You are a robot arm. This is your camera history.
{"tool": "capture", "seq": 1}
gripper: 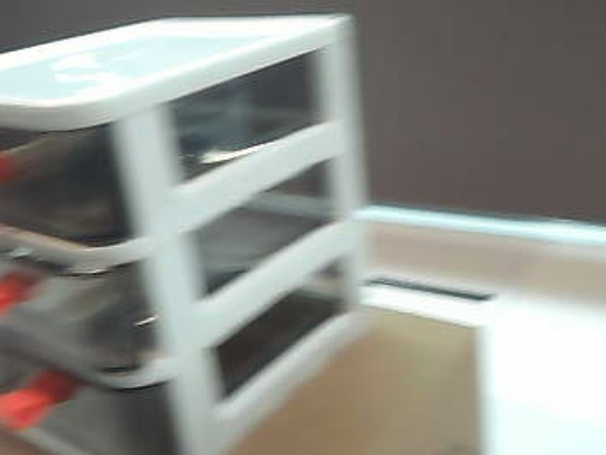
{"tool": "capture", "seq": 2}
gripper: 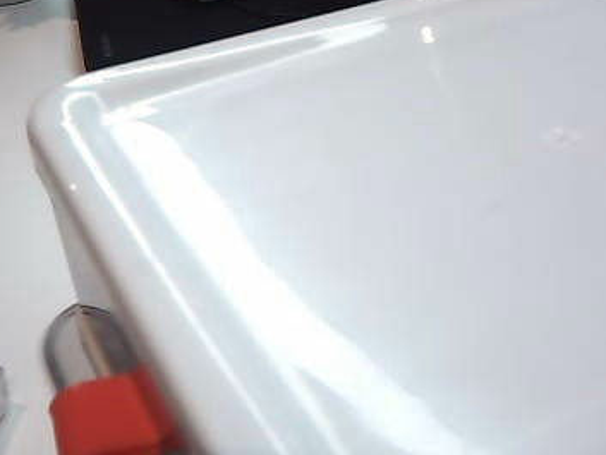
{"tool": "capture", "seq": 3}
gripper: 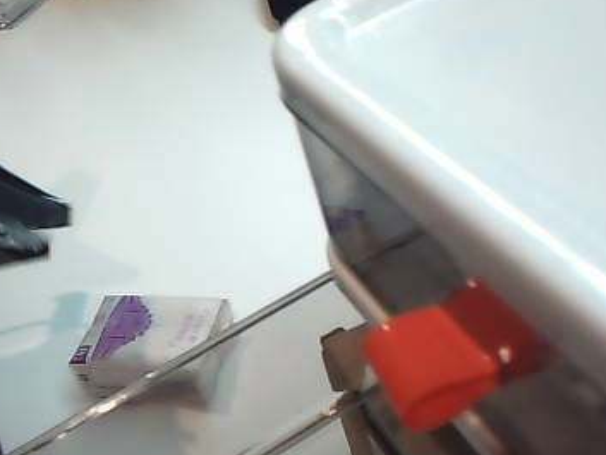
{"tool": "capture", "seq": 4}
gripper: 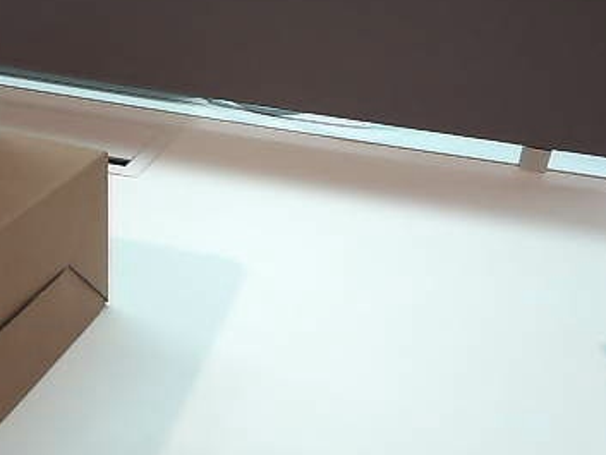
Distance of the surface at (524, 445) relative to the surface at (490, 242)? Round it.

21 cm.

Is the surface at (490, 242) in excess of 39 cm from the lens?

Yes.

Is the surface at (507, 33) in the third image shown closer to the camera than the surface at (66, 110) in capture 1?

Yes.

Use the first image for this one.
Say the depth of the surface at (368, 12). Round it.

69 cm.

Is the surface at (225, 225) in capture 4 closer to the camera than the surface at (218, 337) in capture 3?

No.

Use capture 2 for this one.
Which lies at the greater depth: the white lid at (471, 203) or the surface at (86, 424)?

The white lid at (471, 203).

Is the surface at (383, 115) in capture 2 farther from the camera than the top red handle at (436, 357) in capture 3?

Yes.

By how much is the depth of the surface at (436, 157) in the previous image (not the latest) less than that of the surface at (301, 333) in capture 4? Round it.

31 cm.

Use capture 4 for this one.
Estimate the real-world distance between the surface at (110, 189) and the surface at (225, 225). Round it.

9 cm.

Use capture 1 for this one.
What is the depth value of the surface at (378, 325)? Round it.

41 cm.

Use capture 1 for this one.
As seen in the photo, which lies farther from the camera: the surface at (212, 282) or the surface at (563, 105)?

The surface at (563, 105).

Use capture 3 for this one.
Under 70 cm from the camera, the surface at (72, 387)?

Yes.

